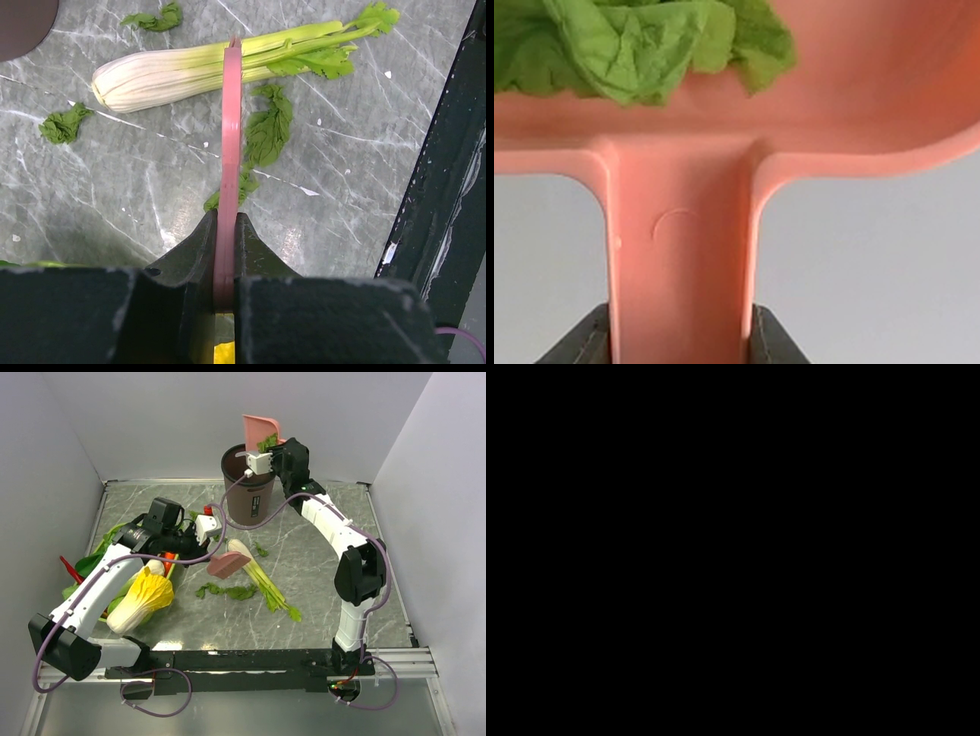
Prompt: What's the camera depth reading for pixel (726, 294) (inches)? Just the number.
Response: 5

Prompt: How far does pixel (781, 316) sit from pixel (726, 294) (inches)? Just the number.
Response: 12

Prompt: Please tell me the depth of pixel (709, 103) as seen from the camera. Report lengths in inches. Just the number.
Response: 5

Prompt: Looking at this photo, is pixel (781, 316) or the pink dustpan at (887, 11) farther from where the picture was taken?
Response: pixel (781, 316)

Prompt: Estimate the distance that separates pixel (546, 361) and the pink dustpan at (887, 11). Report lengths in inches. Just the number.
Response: 4

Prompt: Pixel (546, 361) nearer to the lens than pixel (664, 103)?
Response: yep

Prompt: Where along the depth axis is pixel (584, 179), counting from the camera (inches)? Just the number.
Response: 5

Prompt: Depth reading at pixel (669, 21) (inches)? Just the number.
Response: 5

